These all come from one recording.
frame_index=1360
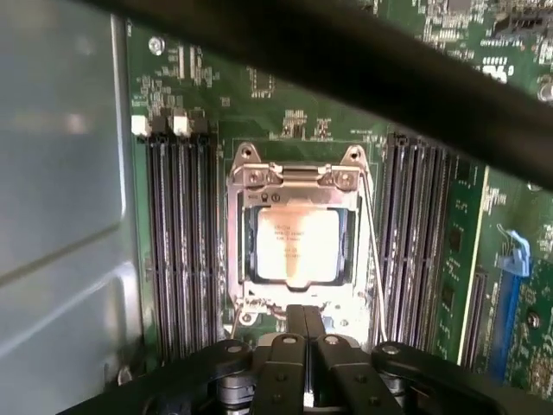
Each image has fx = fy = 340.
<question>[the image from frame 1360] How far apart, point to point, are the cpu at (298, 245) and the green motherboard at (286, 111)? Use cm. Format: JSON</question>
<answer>{"result_cm": 6.9}</answer>
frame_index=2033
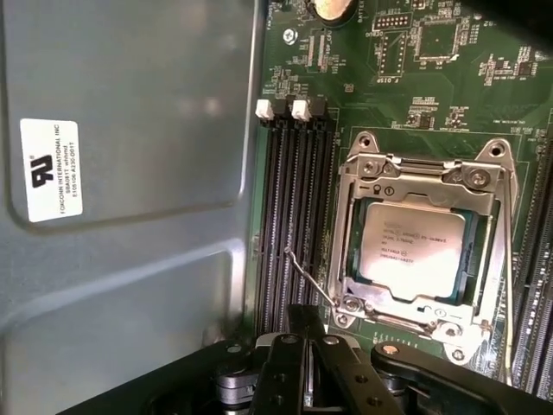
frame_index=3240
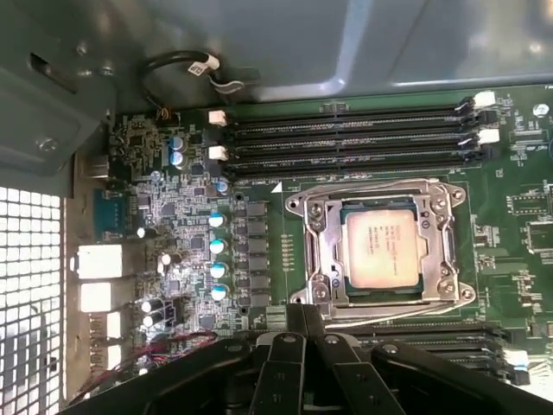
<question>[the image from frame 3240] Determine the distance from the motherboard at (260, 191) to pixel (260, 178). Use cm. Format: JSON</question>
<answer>{"result_cm": 0.8}</answer>
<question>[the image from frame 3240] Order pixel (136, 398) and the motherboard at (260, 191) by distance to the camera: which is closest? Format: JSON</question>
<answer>{"result": "pixel (136, 398)"}</answer>
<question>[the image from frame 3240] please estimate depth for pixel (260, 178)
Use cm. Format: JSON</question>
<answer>{"result_cm": 20.2}</answer>
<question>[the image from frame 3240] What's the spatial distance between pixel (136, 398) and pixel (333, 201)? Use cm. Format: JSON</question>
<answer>{"result_cm": 13.9}</answer>
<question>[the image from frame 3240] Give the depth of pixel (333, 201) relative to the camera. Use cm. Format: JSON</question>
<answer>{"result_cm": 19.2}</answer>
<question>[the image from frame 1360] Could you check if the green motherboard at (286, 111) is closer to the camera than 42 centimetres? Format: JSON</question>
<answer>{"result": true}</answer>
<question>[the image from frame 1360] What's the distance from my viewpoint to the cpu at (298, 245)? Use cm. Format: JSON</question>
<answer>{"result_cm": 17.8}</answer>
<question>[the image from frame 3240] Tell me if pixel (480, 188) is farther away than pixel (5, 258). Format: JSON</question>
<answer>{"result": true}</answer>
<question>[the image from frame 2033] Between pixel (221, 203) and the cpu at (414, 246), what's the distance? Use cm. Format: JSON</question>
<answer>{"result_cm": 9.7}</answer>
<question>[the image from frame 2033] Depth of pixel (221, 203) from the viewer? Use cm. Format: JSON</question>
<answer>{"result_cm": 18.1}</answer>
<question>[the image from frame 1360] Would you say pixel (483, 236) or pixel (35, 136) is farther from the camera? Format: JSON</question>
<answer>{"result": "pixel (483, 236)"}</answer>
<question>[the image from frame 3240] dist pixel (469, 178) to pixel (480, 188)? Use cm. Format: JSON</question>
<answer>{"result_cm": 0.8}</answer>
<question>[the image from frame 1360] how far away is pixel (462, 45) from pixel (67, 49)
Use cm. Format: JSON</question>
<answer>{"result_cm": 17.5}</answer>
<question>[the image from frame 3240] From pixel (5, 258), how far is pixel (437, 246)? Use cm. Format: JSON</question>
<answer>{"result_cm": 20.4}</answer>
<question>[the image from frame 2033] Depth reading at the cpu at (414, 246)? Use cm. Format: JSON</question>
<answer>{"result_cm": 15.4}</answer>
